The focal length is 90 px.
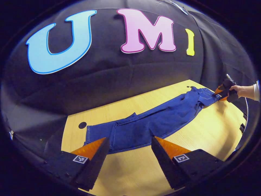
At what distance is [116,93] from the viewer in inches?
19.12

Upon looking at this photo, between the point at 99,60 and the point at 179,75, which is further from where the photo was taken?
the point at 179,75

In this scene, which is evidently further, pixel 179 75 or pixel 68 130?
pixel 179 75

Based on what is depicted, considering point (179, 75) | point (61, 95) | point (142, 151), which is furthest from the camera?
point (179, 75)

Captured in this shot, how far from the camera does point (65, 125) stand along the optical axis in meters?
0.390

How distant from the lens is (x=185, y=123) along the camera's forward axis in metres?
0.320

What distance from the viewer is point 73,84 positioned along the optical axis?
33.8 cm

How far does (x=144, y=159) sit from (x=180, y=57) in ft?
2.301

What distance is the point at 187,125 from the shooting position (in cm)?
31.4

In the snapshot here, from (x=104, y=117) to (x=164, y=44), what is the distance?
56.2 cm

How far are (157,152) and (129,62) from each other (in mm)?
397

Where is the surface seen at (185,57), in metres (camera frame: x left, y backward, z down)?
(-0.420, -0.504, -0.352)

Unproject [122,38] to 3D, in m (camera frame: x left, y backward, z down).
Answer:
(0.033, -0.286, -0.288)

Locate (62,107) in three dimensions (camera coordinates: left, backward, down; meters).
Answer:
(0.398, -0.397, 0.062)

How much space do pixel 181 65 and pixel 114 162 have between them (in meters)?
0.763

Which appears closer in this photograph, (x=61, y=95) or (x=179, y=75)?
(x=61, y=95)

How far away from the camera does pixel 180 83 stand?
680 mm

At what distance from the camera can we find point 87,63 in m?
0.307

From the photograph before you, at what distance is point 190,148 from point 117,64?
0.498m

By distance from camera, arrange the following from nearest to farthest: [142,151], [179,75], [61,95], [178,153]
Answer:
[178,153] < [142,151] < [61,95] < [179,75]

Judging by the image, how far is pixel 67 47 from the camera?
216 millimetres

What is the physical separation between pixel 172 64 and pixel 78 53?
0.546 meters

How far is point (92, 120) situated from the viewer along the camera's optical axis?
41.6 cm
